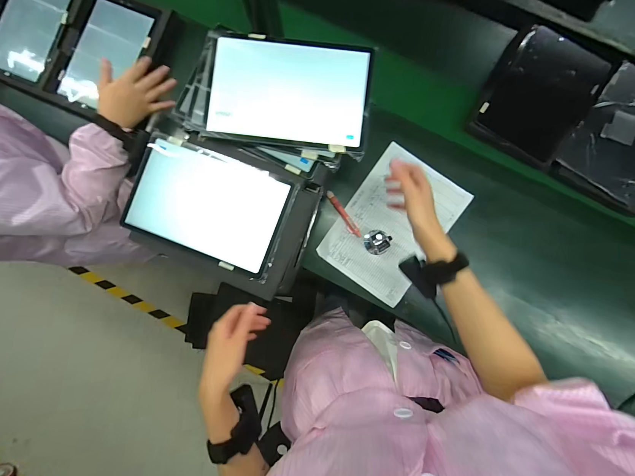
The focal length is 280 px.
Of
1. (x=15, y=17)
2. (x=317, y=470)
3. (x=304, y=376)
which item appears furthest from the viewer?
(x=15, y=17)

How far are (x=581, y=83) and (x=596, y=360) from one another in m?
0.58

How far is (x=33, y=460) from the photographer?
145.7 centimetres

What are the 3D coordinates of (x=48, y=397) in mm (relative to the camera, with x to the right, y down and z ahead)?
(-1512, 896, 1546)

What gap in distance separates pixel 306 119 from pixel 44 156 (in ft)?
1.99

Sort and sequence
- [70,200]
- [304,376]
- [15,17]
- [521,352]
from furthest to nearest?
[15,17]
[70,200]
[304,376]
[521,352]

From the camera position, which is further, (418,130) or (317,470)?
(418,130)

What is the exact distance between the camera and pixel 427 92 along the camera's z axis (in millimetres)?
633

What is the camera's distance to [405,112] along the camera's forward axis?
25.52 inches

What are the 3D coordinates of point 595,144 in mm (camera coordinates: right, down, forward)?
(580, -195, 574)

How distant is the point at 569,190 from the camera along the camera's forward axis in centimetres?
58.4

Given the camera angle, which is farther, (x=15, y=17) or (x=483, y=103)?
(x=15, y=17)

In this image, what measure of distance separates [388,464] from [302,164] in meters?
0.38

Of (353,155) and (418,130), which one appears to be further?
(418,130)

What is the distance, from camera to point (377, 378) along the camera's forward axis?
38.2 centimetres

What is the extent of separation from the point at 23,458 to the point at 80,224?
71.93 inches

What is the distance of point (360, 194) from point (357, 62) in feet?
0.83

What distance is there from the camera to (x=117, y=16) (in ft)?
3.25

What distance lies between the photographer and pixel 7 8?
0.68 meters

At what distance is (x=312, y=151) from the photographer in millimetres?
430

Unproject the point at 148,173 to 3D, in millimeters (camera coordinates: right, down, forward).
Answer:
(-280, -107, 455)

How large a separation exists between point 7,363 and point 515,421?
7.383 feet

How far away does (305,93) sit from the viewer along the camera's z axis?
0.44 m
